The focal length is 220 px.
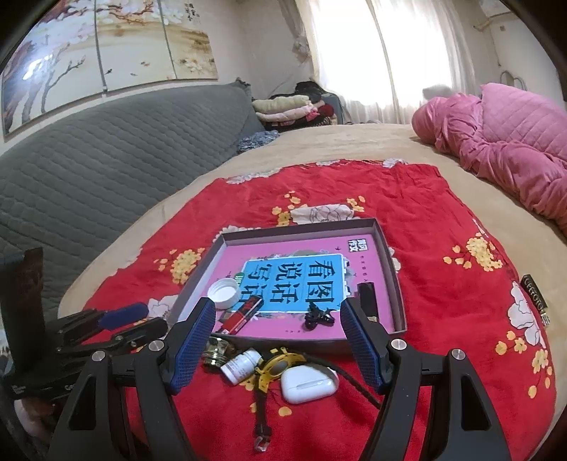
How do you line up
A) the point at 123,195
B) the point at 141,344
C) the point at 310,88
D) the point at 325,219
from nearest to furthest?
the point at 141,344 < the point at 325,219 < the point at 123,195 < the point at 310,88

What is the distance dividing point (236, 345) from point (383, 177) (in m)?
0.568

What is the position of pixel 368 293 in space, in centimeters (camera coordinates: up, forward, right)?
(-6.1, 24.4, 10.7)

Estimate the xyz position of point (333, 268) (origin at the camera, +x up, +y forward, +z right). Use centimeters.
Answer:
(-3.9, 32.5, 8.2)

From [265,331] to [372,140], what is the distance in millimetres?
1090

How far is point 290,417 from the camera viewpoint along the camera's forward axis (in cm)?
16.7

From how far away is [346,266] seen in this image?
32.0 centimetres

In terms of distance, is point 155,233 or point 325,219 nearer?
point 325,219

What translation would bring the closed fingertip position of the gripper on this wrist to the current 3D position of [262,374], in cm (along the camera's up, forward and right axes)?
(-10.1, 7.0, -1.9)

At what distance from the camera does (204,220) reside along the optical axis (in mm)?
579

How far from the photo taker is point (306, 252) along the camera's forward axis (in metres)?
0.371

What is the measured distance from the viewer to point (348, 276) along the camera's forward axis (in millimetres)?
303

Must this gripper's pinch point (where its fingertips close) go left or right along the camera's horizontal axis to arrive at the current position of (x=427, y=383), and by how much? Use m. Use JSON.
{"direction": "right", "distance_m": 0.061}

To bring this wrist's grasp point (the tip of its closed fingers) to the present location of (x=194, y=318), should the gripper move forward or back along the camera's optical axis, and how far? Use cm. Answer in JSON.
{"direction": "back", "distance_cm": 3.5}

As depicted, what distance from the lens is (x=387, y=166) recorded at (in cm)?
61.7

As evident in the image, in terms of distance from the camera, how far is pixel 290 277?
1.081 ft

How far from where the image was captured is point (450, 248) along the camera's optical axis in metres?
0.290

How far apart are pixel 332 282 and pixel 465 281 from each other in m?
0.204

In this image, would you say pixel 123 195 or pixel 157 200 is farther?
pixel 157 200

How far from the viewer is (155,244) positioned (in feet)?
1.682

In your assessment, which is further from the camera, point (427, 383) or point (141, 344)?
point (141, 344)

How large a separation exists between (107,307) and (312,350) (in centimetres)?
41.3

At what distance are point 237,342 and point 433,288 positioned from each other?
0.267m

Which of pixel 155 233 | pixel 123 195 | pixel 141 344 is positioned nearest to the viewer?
pixel 141 344

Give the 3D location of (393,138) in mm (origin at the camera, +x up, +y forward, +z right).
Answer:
(568, 974, 618)

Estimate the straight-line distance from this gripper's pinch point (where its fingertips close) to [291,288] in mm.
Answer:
186

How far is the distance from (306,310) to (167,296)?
24.9cm
